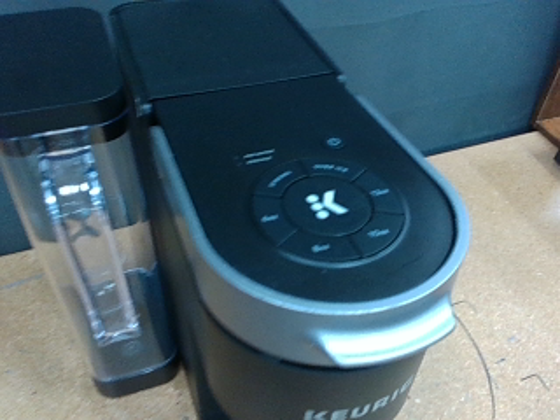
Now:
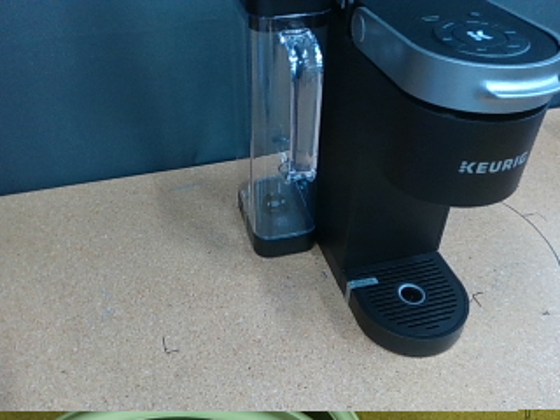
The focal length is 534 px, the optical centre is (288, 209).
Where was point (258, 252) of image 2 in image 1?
[100, 390]
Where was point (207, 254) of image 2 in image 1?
[30, 398]
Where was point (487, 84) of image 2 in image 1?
[324, 339]
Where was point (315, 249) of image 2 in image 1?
[179, 378]
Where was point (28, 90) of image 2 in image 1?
out of view
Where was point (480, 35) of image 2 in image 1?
[327, 205]
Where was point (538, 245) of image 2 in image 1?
[463, 349]
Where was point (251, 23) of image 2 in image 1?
out of view
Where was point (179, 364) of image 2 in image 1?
out of view
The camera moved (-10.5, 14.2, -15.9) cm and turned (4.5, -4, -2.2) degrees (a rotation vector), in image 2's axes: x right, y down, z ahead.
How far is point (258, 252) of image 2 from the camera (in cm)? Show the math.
In image 1: (100, 390)
Lens distortion: small
With the camera's turn undone = (100, 390) rotated by (-4.5, 4, 2.2) degrees = (129, 427)
Parallax in y = 427 - 252 = 175 px
Pixels from centre = 427 - 209 = 218 px
Depth = (focal length * move down - pixels from centre * move ahead) / parallax = (534 * 14.2 - 218 * (-15.9)) / 175 = (7582.8 - (-3466.2)) / 175 = 11049 / 175 = 63.1 cm
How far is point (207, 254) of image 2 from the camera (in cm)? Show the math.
In image 1: (30, 398)
Lens distortion: small
With the camera's turn undone = (30, 398) rotated by (-4.5, 4, 2.2) degrees = (60, 430)
Parallax in y = 430 - 254 = 176 px
Pixels from centre = 430 - 209 = 221 px
Depth = (focal length * move down - pixels from centre * move ahead) / parallax = (534 * 14.2 - 221 * (-15.9)) / 176 = (7582.8 - (-3513.9)) / 176 = 11096.7 / 176 = 63.0 cm
